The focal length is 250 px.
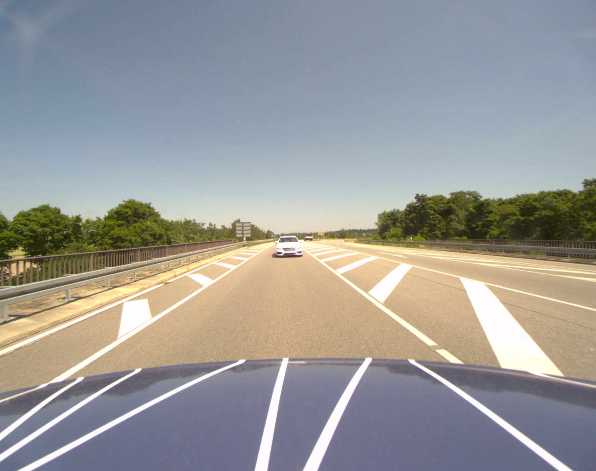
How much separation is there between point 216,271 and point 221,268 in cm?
140

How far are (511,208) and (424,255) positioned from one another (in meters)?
37.7

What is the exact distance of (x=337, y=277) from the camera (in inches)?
364

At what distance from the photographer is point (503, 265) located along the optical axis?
42.3ft

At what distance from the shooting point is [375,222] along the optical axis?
77.4m

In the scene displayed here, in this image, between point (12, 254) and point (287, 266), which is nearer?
point (287, 266)

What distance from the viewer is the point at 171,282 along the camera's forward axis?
9073 mm

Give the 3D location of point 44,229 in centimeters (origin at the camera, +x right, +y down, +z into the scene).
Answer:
(-3572, -78, 3261)

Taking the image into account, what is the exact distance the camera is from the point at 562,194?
3899 cm

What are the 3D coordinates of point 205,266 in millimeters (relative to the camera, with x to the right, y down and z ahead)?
(-5205, 1734, 13360)

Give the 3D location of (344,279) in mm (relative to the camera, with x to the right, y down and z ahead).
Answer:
(1621, 1563, 8777)

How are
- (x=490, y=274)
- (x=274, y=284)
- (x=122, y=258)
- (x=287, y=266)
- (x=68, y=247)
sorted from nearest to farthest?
1. (x=274, y=284)
2. (x=122, y=258)
3. (x=490, y=274)
4. (x=287, y=266)
5. (x=68, y=247)

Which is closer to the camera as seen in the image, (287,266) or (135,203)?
(287,266)

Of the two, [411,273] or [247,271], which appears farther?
[247,271]

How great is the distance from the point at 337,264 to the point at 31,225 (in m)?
45.1

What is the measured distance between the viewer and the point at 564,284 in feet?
26.7

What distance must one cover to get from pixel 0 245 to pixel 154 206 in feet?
68.0

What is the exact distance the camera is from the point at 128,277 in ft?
24.1

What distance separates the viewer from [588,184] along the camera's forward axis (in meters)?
40.9

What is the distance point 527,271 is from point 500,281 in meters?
3.76

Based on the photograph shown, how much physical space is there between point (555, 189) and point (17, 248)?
9140cm

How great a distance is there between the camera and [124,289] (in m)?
7.37

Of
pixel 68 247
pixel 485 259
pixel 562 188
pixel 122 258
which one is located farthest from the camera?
pixel 562 188
